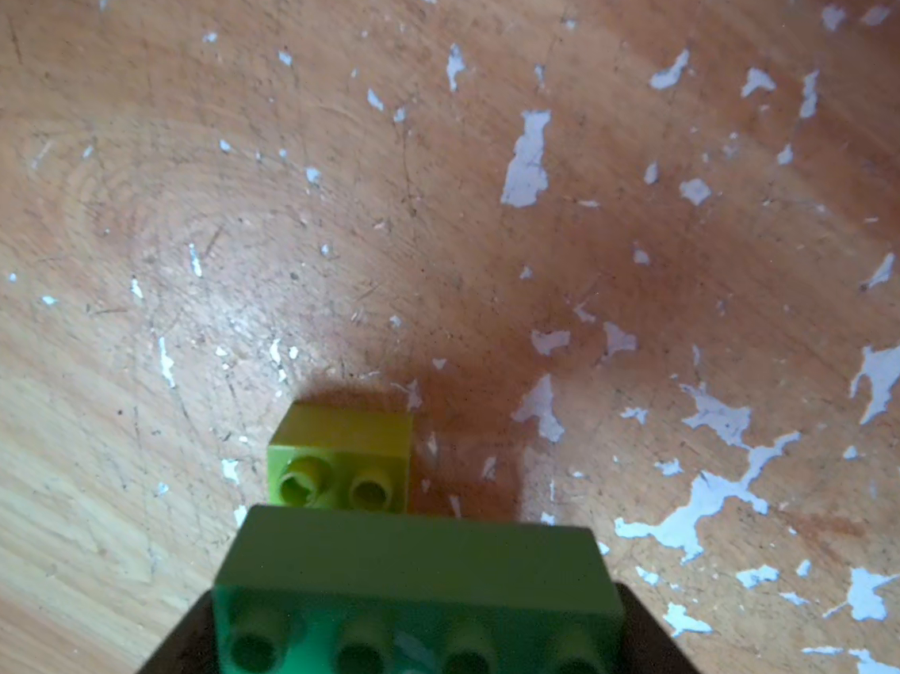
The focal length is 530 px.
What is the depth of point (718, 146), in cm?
11.6
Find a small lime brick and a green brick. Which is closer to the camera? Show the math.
Small lime brick: at (339, 457), depth ≈ 11.9 cm
Green brick: at (413, 580), depth ≈ 8.2 cm
Comparison: 8.2 < 11.9
Answer: green brick
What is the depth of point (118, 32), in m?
0.118
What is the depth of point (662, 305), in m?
0.126
